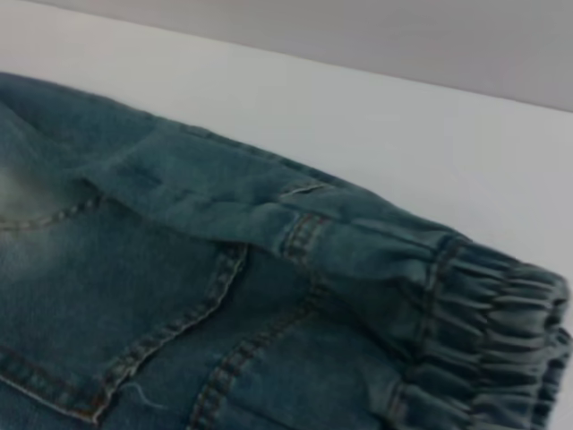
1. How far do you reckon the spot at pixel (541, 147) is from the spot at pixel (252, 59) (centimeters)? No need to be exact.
19
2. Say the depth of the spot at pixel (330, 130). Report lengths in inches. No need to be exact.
13
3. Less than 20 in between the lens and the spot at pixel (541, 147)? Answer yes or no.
yes
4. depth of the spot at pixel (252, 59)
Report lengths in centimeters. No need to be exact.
37
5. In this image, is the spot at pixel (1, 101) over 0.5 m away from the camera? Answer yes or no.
no
